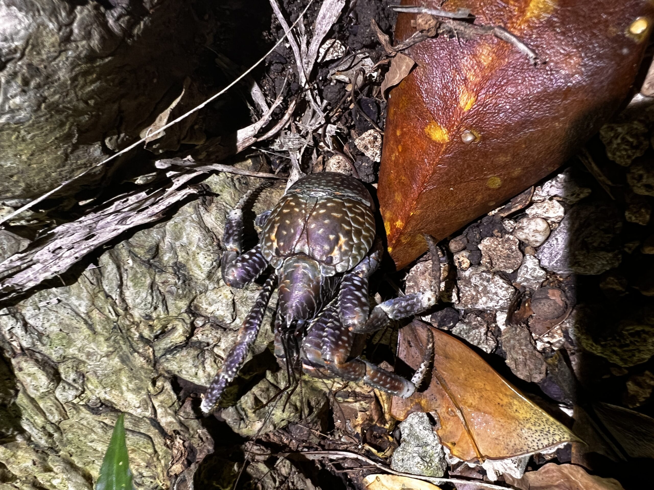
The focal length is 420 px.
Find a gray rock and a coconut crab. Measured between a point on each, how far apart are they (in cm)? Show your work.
Gray rock: pixel (584, 241), depth ≈ 21.1 cm
Coconut crab: pixel (316, 283), depth ≈ 23.2 cm
Offset in the image plane ≈ 13.8 cm
Depth offset = 23.2 − 21.1 = 2.1 cm
Total distance = √(offset in the image plane² + depth offset²) = √(13.8² + 2.1²) = 14.0 cm
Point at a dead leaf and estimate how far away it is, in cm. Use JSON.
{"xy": [475, 402], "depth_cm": 23.4}
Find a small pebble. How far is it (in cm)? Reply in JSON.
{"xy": [501, 253], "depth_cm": 23.5}
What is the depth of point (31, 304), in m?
0.238
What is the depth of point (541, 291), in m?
0.236
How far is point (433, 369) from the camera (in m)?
0.248
